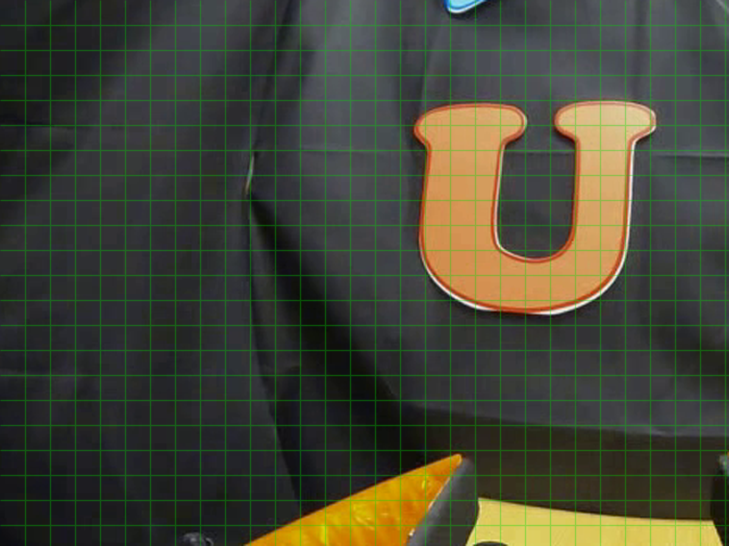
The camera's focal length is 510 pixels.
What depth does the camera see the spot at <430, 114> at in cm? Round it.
68
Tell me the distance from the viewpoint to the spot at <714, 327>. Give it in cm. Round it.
48
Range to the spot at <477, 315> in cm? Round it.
65
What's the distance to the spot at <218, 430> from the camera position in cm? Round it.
76
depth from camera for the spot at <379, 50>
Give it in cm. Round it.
74
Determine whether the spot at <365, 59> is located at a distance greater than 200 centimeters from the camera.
no
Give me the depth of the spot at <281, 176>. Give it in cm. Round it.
82
